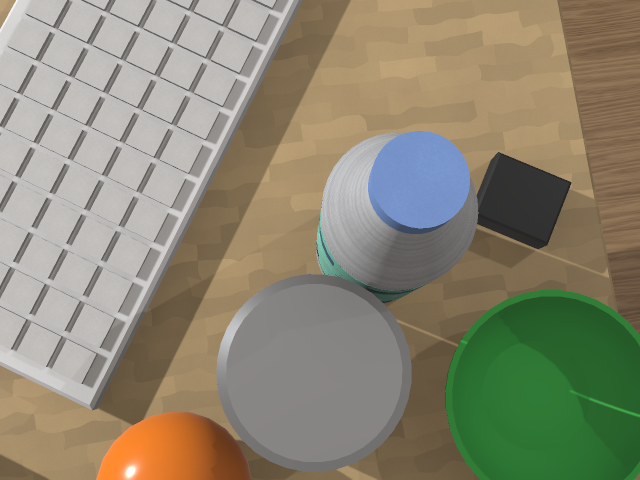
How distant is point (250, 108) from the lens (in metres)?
0.444

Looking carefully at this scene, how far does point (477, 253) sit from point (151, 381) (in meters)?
0.177

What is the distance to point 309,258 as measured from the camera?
1.425 feet

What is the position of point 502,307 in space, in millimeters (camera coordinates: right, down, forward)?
(85, 31, 397)

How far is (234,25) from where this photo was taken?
0.432 m

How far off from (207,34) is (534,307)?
212 mm

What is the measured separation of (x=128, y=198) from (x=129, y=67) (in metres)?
0.068

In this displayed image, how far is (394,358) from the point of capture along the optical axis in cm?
32.0

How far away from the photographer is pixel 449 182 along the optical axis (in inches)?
10.15

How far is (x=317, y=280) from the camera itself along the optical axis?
1.064 ft

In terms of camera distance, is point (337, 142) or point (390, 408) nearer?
point (390, 408)

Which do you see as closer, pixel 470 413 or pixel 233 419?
pixel 233 419

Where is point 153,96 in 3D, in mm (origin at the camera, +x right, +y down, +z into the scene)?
(-83, -72, 426)

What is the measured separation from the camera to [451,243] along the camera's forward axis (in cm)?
29.4

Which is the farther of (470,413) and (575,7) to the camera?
(575,7)

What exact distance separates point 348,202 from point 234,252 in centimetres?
15.3

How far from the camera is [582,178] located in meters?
0.443

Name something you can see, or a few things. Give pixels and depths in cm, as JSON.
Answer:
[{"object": "can", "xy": [314, 373], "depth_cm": 31.8}, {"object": "bowl", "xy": [547, 391], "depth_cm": 42.4}]
